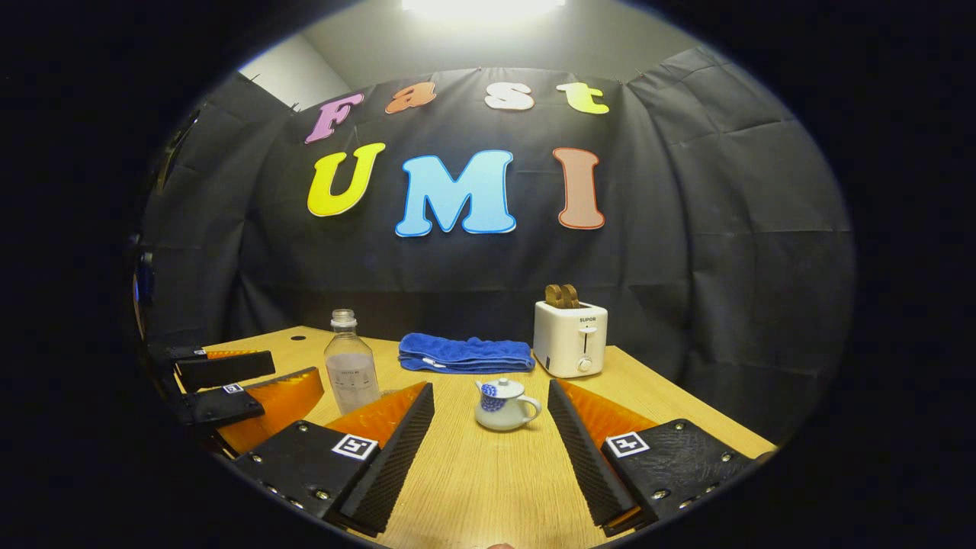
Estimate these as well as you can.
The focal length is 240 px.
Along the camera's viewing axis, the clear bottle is 8.7 inches out.
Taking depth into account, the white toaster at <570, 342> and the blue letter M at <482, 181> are 22.3 inches apart.
